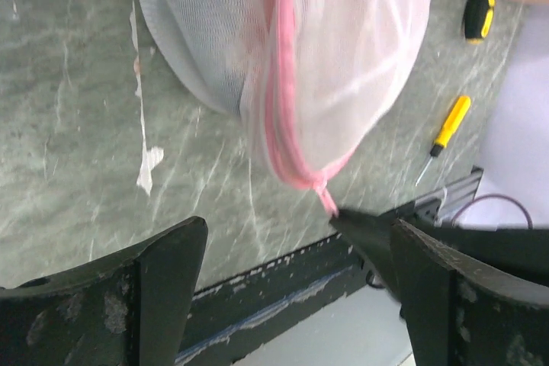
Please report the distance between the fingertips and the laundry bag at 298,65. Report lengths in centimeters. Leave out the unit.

6.9

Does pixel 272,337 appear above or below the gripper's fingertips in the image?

below

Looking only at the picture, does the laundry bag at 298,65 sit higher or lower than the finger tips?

higher

